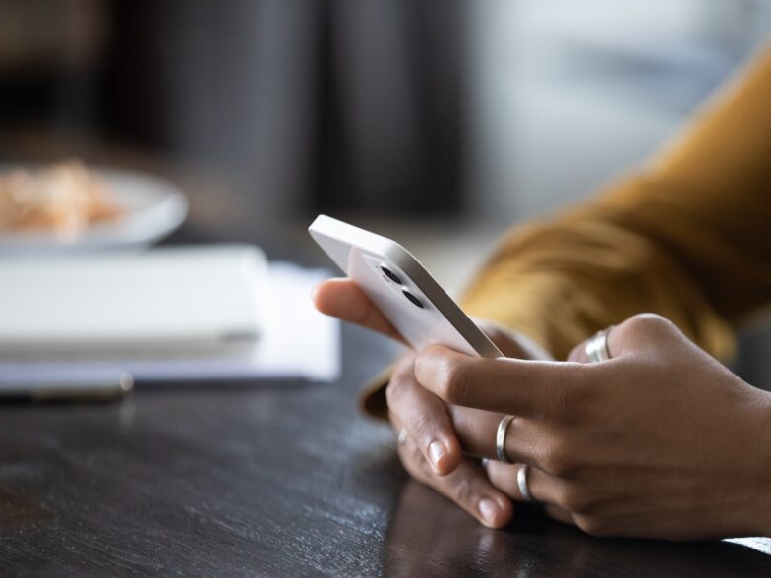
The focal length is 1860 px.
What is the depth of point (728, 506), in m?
0.71
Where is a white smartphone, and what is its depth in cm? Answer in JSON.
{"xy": [400, 288], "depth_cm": 71.6}
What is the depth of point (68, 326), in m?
0.95
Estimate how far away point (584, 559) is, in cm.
70.5
